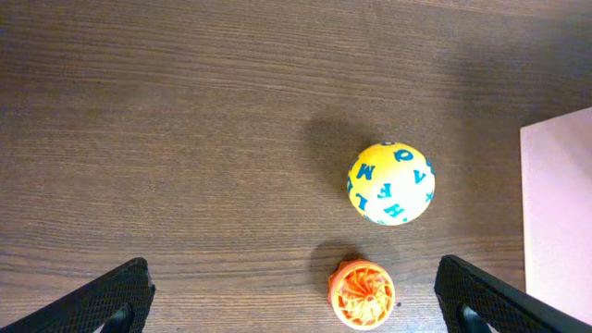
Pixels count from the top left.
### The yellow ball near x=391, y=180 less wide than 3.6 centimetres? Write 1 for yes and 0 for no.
0

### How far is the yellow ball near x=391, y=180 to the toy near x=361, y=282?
approx. 88 millimetres

